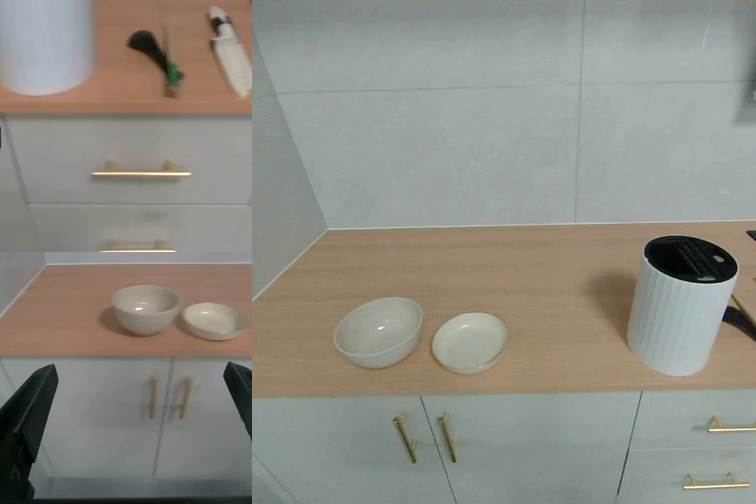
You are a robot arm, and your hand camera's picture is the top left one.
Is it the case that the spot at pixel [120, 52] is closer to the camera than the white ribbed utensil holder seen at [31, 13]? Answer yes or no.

no

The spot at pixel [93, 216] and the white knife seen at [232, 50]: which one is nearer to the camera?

the white knife seen at [232, 50]

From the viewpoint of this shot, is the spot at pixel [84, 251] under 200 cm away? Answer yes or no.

yes

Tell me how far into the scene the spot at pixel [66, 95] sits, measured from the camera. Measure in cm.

about 45.4 cm

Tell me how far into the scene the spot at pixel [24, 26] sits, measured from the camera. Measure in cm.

about 39.4 cm

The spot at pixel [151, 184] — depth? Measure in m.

about 0.565 m

